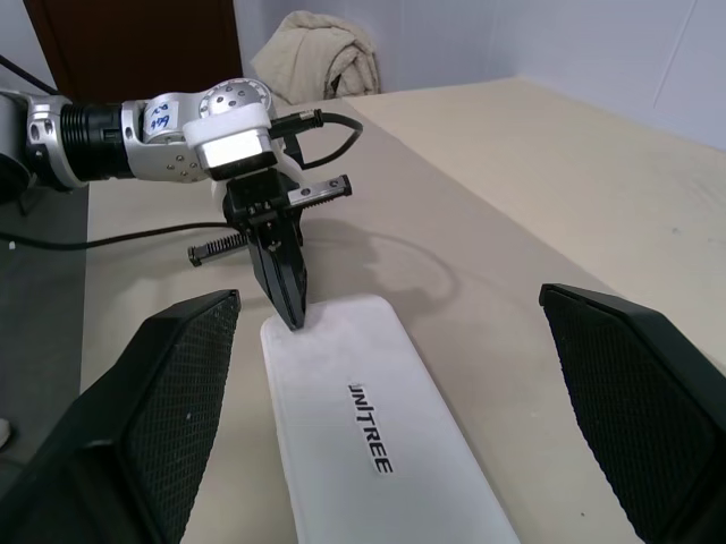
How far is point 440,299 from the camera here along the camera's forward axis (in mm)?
343

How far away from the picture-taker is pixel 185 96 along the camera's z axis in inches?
12.70

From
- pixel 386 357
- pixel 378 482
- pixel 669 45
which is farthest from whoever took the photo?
pixel 669 45

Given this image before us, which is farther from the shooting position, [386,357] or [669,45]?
[669,45]

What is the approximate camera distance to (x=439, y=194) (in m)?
0.491

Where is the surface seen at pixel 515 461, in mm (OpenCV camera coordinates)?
(82, 99, 228)

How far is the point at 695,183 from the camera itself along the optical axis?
52.8cm

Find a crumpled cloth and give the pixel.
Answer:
(324, 45)

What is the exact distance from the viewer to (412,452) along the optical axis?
23.2cm

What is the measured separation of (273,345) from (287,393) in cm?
4.3

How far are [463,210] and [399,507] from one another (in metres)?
0.321

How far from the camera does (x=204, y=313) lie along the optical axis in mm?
82

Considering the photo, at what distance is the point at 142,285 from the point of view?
1.187 ft

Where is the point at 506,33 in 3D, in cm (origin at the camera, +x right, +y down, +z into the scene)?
(29.6, -47.0, 87.8)

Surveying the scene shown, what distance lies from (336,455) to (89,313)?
0.226 metres

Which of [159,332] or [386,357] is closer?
[159,332]

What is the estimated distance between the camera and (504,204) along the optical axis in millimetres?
476

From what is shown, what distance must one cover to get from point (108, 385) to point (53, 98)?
35.1cm
